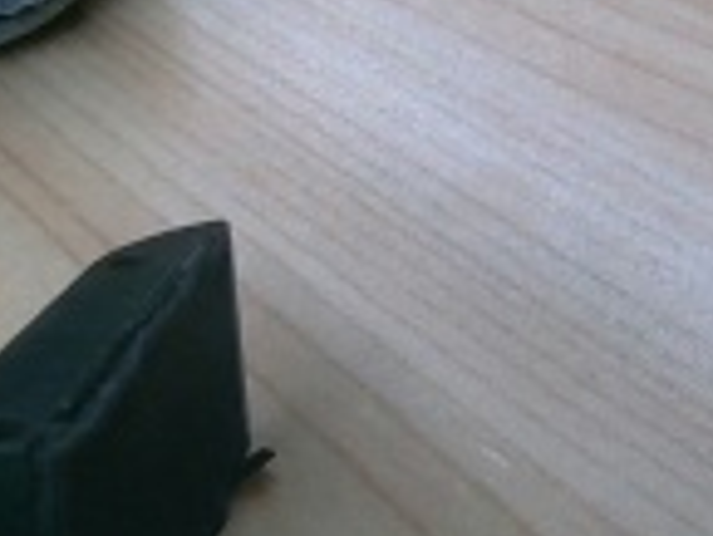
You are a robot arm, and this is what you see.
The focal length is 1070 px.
Q: Measure the spot at <272, 469> to the spot at <676, 302>, straight line.
a. 4.5cm
b. 1.4cm
c. 3.0cm
d. 2.1cm
A: a
Q: the spot at <272, 469> further than 20cm from cam
a. No
b. Yes
A: a
Q: Find the distance between the spot at <676, 302> and the camera.
a. 15.5cm
b. 11.0cm
c. 7.8cm
A: b
